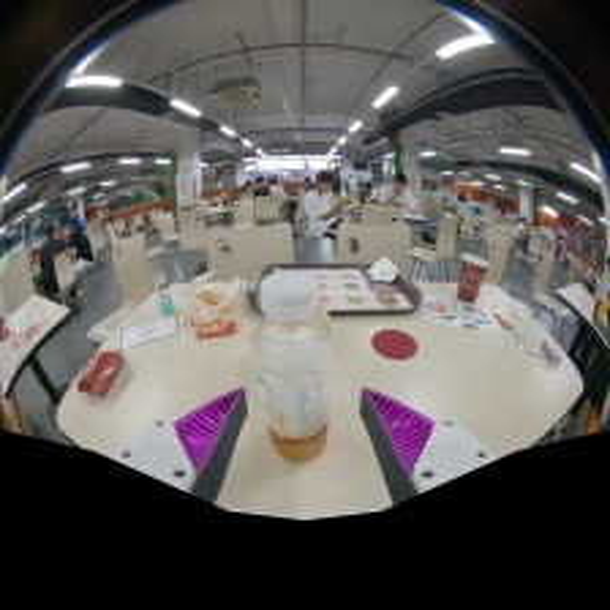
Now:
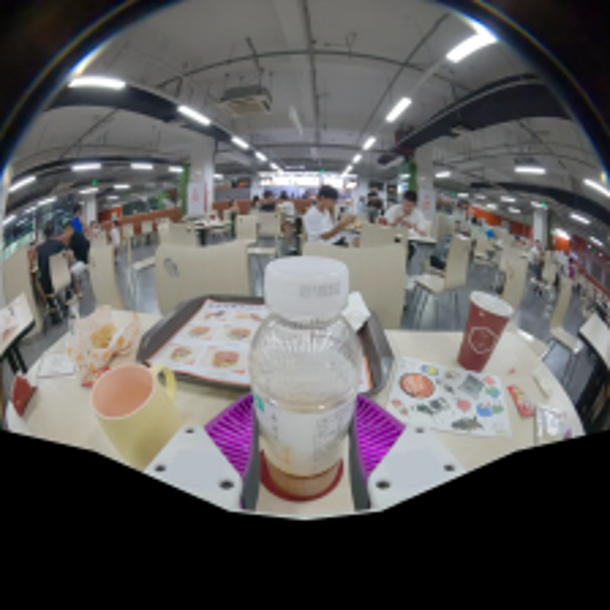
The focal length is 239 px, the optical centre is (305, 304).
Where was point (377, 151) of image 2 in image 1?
[361, 132]
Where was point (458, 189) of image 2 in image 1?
[443, 167]
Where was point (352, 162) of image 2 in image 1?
[337, 144]
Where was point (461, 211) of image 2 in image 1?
[446, 188]
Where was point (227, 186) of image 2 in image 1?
[211, 174]
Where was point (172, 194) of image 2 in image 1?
[157, 186]
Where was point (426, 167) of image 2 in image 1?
[410, 147]
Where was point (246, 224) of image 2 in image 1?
[244, 209]
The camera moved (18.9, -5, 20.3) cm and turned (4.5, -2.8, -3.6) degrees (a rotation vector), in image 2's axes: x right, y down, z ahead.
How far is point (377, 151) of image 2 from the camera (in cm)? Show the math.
Match in image 1: (361, 132)
Lens distortion: too large to triangulate
Depth by eye ≈ 620.8 cm
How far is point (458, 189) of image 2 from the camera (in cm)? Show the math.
Match in image 1: (443, 167)
Lens distortion: too large to triangulate
Depth by eye ≈ 586.2 cm
